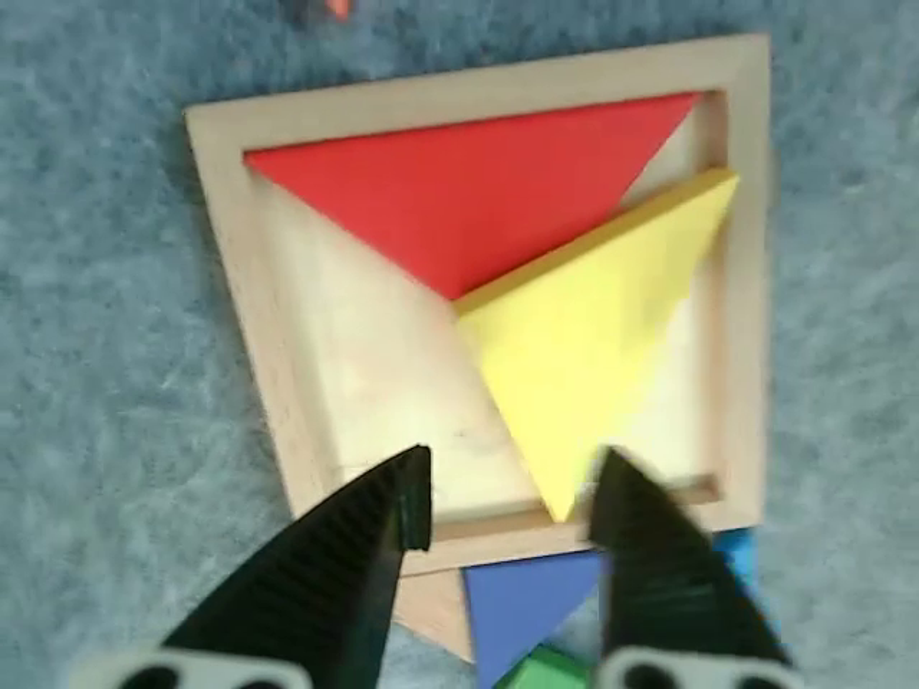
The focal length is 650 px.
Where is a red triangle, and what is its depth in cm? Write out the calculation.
Position in the image: (461, 201)
Opposite edges: (470, 124), (491, 281)
Apparent size = √((491 - 470)² + (281 - 124)²) = 158 px
Physical size ≈ 3.3 cm
Distance from the camera = focal length · physical size / apparent size = 650 · 3.3 / 158 = 13.6 cm
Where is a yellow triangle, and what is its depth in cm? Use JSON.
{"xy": [566, 330], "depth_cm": 14.6}
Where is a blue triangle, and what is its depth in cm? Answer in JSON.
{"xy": [519, 599], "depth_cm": 17.6}
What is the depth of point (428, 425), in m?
0.164
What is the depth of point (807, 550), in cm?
18.9
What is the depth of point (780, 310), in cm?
16.3
